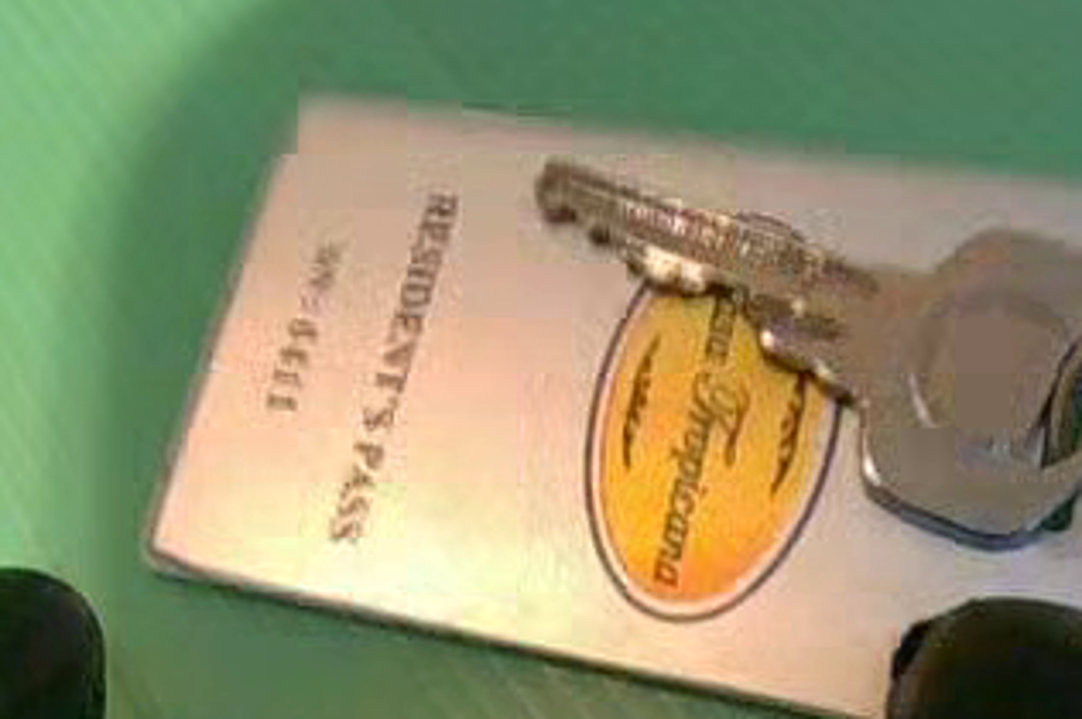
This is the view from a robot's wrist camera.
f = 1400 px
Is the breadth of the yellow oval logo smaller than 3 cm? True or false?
True
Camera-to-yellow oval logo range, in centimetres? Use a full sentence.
The yellow oval logo is at a depth of 11.6 cm.
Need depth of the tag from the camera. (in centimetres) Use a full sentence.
The range from the camera to the tag is 12.0 cm.
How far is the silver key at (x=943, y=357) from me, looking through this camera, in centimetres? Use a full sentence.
The distance between the camera and the silver key at (x=943, y=357) comes out to 11.1 cm.
